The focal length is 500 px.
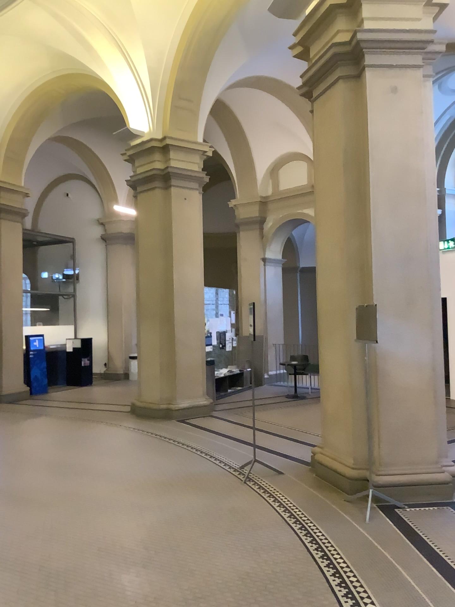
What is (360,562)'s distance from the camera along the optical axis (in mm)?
3320

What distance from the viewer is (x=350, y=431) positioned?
481cm

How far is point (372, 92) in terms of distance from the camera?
15.4ft

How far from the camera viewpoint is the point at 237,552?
3477 mm

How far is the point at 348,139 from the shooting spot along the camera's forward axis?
486cm

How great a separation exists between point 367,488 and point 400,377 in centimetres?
103

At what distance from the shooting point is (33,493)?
471 centimetres

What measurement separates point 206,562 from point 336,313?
2.56 meters

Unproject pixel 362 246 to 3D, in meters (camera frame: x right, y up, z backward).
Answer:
(1.27, 0.47, -4.70)

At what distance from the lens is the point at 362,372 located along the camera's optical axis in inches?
183

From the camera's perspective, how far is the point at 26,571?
3.29m

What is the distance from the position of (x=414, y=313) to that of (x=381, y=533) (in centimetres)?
192

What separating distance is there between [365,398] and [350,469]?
71cm

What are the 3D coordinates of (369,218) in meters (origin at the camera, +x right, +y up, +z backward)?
(1.31, 0.72, -4.62)

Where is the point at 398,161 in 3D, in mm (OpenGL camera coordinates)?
(1591, 1257, -4680)

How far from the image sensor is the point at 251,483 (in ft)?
16.0
